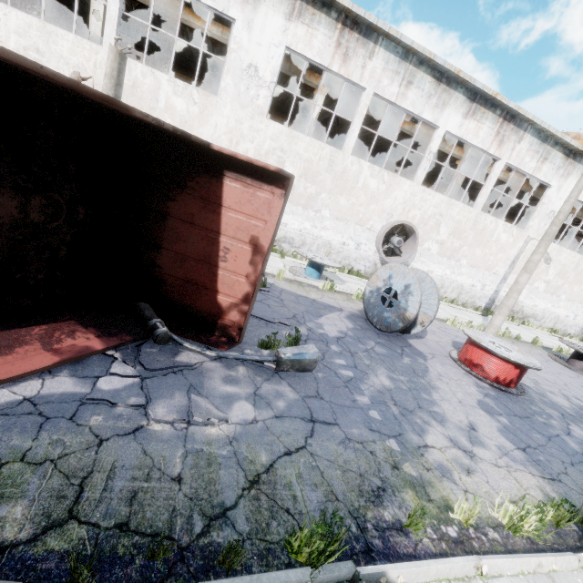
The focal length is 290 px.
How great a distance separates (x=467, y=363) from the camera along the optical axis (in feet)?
27.6

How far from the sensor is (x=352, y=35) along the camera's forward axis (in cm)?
1170

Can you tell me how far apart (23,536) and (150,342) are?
2.65 metres

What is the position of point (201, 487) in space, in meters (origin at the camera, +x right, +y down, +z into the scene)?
(-0.88, 1.93, 2.86)

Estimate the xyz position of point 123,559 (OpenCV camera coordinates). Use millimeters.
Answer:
(-1260, 2011, 2186)

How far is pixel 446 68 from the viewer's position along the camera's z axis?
12531 millimetres

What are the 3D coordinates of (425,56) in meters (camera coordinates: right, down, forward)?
(5.64, -9.85, 12.24)

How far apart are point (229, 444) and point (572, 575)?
420 centimetres

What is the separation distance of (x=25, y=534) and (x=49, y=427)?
99 centimetres

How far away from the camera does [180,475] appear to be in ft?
9.50

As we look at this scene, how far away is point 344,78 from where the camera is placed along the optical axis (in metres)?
12.4

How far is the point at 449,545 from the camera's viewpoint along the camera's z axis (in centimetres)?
317

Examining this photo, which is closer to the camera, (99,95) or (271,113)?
(99,95)

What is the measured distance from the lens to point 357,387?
550 centimetres

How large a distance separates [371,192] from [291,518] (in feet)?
45.8

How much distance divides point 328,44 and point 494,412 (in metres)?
13.9

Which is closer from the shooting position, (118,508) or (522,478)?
(118,508)

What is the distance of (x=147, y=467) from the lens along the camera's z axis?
2.86 m

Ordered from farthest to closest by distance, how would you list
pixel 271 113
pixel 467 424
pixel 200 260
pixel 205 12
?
pixel 271 113
pixel 205 12
pixel 467 424
pixel 200 260

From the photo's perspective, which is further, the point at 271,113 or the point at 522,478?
the point at 271,113

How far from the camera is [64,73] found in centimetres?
1036

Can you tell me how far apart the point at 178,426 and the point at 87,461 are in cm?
89

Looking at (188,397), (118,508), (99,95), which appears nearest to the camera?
(118,508)
